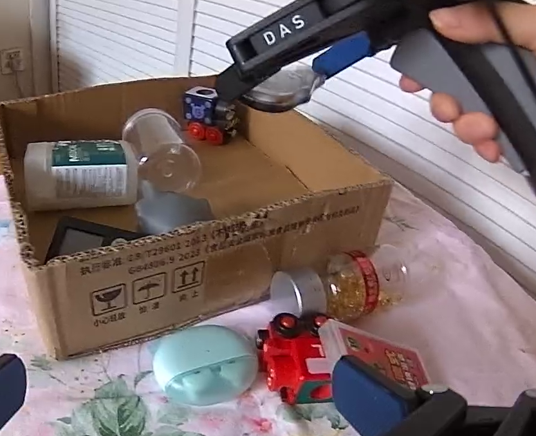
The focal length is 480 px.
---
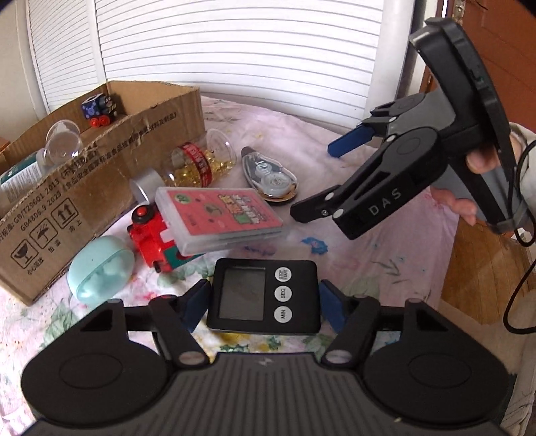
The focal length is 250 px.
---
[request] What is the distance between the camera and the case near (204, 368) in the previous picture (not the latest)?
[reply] ~0.253 meters
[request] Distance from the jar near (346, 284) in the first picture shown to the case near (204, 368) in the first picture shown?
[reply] ~0.108 meters
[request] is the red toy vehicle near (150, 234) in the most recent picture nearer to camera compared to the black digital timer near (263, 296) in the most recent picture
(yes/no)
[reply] no
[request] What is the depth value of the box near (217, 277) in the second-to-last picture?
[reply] ~0.289 meters
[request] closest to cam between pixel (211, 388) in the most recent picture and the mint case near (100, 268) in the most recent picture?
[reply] pixel (211, 388) in the most recent picture
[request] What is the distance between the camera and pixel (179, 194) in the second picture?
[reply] ~0.160 meters
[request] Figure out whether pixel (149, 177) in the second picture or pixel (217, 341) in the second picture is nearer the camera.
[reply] pixel (217, 341) in the second picture
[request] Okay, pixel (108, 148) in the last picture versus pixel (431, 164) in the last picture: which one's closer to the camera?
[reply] pixel (431, 164) in the last picture
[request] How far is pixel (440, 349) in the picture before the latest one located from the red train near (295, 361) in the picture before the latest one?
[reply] ~0.126 meters
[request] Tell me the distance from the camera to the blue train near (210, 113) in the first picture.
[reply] ~0.466 meters
